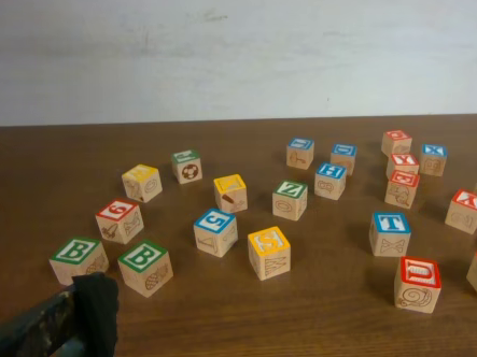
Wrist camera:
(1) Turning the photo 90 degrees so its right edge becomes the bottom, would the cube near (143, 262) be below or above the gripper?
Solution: above
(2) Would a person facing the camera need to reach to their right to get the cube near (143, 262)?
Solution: yes
